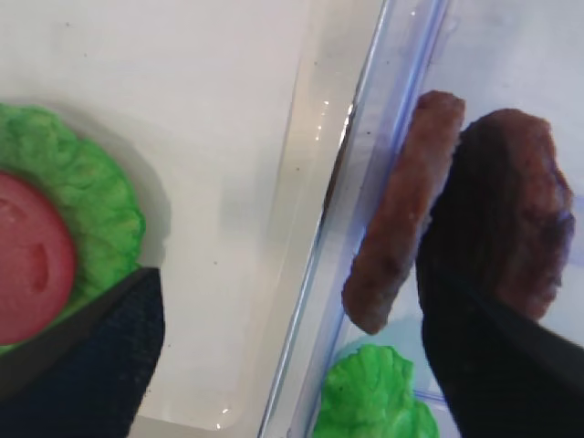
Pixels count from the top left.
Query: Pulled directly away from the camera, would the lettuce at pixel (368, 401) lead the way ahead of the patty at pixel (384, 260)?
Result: yes
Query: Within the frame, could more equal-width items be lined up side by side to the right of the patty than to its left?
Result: no
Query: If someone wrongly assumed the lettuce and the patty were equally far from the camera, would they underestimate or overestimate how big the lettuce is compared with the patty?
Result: underestimate
